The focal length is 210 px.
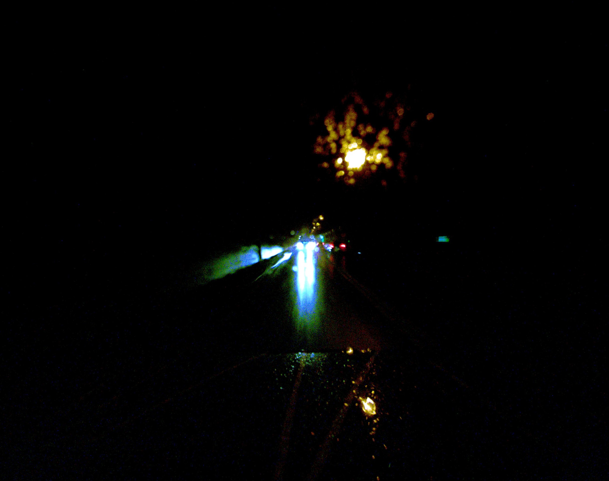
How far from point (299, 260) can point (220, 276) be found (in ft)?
34.9

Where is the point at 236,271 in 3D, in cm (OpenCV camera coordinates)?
(-327, 134, 1009)

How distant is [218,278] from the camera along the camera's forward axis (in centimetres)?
791

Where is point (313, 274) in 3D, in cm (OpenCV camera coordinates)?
(35, 153, 1031)

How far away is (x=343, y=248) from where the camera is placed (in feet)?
74.3

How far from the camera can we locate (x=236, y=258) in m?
10.4

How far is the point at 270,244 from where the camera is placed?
808 inches

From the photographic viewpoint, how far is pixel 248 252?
13.0 metres

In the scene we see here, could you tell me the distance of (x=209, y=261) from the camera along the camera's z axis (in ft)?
24.8

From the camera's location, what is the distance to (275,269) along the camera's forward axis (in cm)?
1307

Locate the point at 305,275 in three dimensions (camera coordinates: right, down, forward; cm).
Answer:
(0, 155, 1014)

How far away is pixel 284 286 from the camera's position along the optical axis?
7.93 metres

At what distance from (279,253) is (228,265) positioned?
605 inches

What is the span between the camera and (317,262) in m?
16.0
